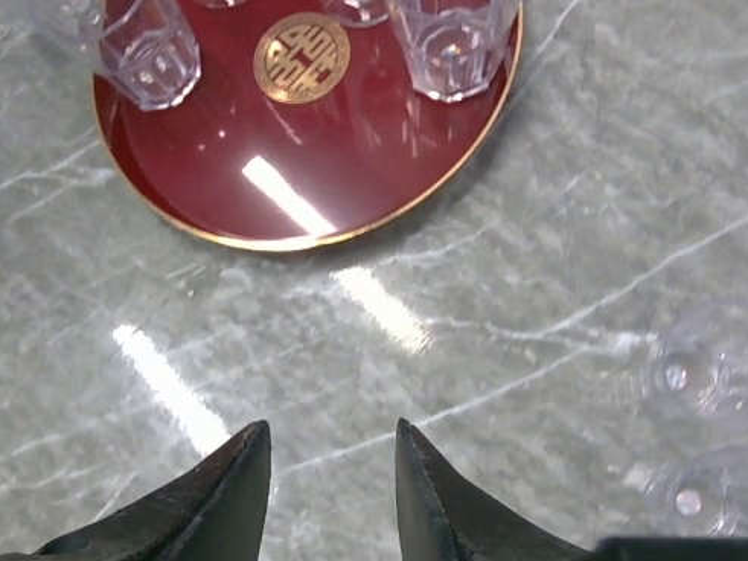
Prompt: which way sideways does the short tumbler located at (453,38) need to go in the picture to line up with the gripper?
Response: Left.

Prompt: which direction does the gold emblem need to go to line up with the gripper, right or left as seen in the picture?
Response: Right.

